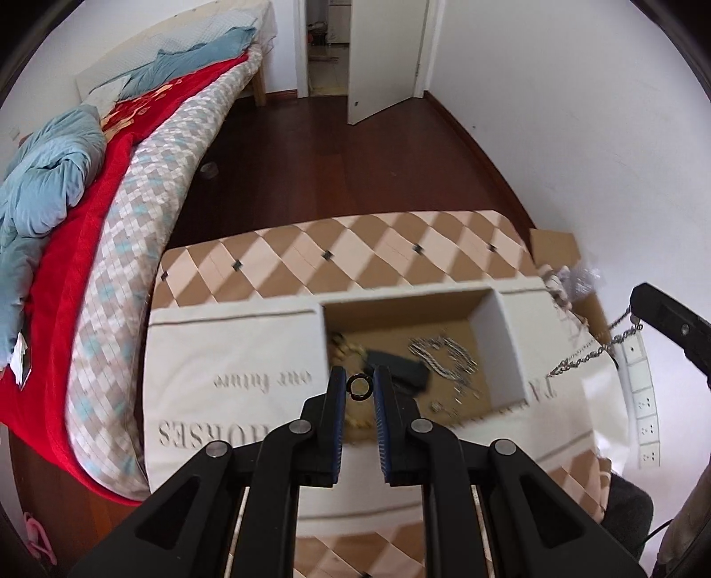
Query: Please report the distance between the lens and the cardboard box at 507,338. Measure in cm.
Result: 23.6cm
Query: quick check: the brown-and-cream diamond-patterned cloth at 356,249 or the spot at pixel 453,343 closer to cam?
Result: the spot at pixel 453,343
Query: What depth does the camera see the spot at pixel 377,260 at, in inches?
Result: 13.7in
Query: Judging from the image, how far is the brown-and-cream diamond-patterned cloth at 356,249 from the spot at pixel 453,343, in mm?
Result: 171mm
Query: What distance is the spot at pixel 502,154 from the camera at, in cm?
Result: 104.0cm
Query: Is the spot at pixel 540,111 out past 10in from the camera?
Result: yes
